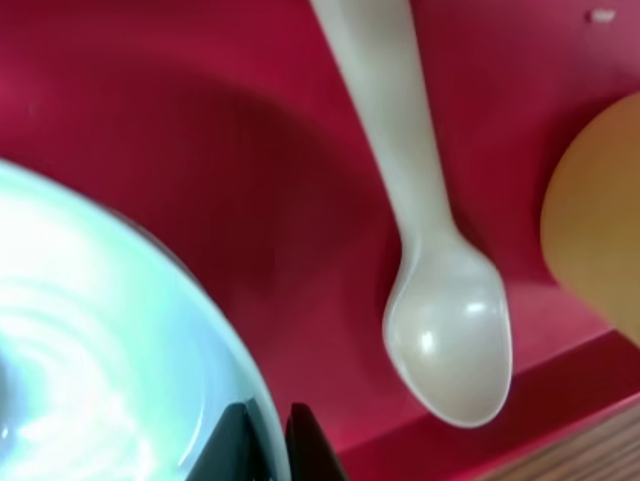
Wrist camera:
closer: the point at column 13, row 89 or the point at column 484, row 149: the point at column 13, row 89
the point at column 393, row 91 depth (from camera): 10cm
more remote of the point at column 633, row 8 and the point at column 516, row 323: the point at column 516, row 323
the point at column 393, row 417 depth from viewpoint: 15cm
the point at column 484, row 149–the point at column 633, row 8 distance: 5cm
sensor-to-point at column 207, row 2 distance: 9cm
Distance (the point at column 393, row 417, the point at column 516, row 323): 4cm
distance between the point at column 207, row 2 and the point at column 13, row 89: 4cm
